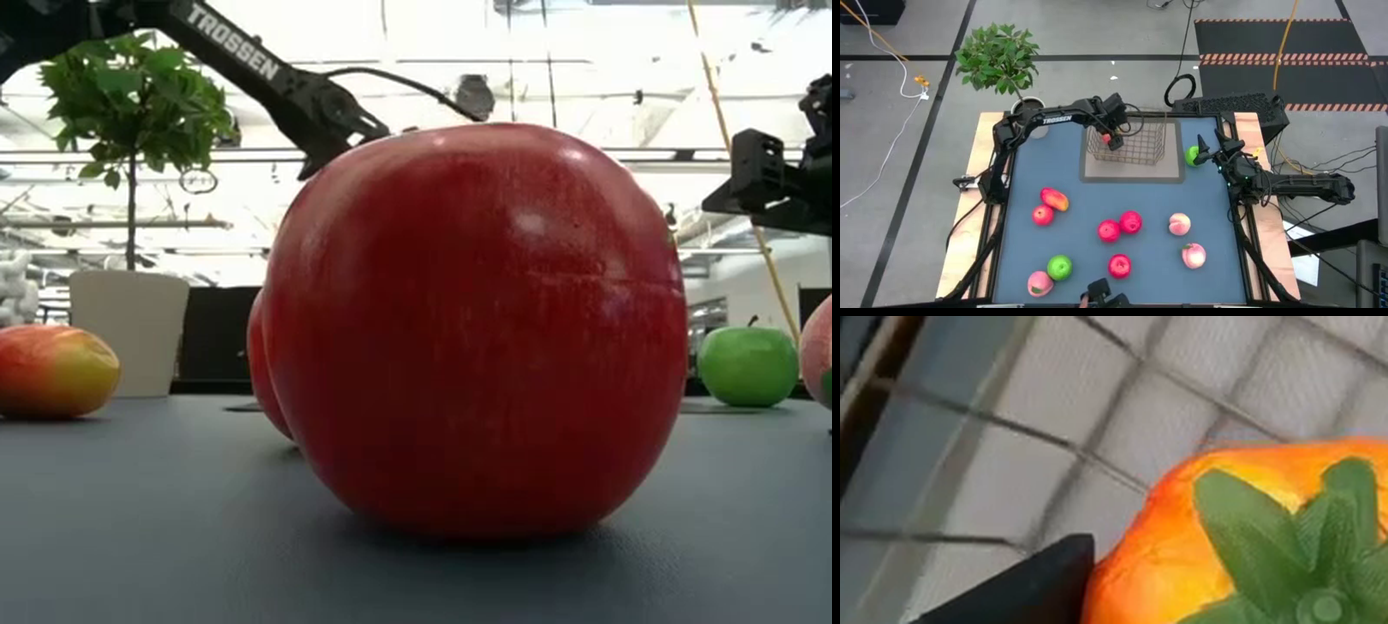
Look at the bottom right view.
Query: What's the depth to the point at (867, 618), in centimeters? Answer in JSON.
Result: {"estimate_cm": 17.9}
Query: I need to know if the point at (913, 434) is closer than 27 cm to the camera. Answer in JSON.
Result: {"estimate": true}
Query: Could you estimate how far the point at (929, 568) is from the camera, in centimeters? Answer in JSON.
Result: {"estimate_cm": 17.4}
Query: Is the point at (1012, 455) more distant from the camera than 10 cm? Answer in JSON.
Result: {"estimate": true}
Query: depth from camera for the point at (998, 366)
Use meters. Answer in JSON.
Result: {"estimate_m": 0.172}
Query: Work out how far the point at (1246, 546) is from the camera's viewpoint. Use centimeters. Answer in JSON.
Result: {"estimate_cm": 7.9}
